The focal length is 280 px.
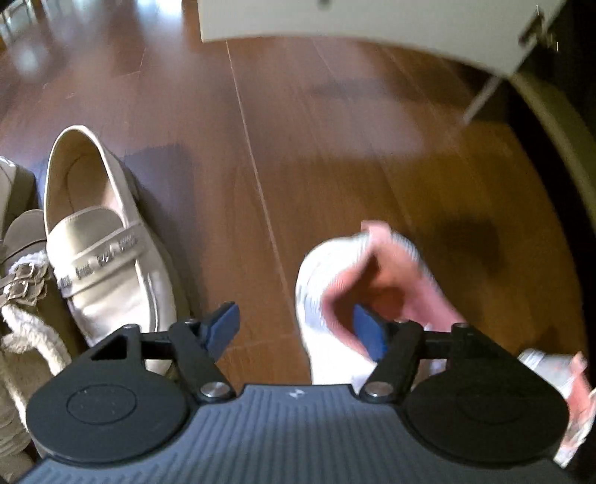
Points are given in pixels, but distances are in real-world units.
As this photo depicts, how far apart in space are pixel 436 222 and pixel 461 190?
2.81 inches

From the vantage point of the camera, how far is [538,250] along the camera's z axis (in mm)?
303

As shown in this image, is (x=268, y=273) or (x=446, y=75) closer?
(x=268, y=273)

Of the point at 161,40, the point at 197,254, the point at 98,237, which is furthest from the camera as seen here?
the point at 161,40

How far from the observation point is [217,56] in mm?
342

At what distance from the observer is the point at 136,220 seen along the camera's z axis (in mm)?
181

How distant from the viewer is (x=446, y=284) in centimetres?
26.1

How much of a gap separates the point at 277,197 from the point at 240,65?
232mm

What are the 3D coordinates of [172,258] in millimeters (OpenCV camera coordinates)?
(-120, 11, 238)

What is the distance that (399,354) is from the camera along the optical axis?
3.03 inches

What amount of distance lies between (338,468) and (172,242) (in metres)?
0.246

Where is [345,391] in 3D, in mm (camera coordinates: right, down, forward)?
(10, 35, 61)

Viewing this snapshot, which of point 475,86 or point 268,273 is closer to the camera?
point 268,273

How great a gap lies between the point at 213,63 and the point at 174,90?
76 millimetres

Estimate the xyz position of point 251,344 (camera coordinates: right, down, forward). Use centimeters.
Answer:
(-4.3, 8.3, 22.5)

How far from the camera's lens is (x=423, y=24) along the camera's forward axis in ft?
0.585

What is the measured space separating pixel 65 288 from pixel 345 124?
1.071 feet

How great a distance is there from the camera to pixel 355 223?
271 mm

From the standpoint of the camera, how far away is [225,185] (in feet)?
0.897

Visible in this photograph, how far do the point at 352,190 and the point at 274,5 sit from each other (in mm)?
193

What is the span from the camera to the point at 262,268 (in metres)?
0.251

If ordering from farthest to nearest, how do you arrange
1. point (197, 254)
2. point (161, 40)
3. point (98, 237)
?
point (161, 40) > point (197, 254) > point (98, 237)

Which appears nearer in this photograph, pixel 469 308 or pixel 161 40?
pixel 469 308
